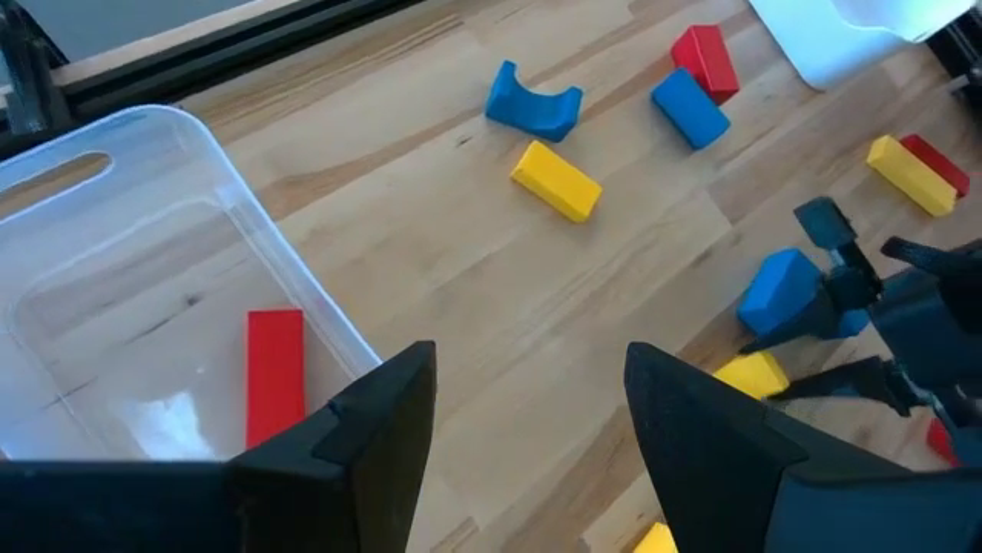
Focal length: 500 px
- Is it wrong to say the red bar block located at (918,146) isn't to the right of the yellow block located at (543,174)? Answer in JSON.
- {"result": "yes"}
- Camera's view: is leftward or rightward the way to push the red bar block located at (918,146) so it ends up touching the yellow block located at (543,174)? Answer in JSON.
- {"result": "leftward"}
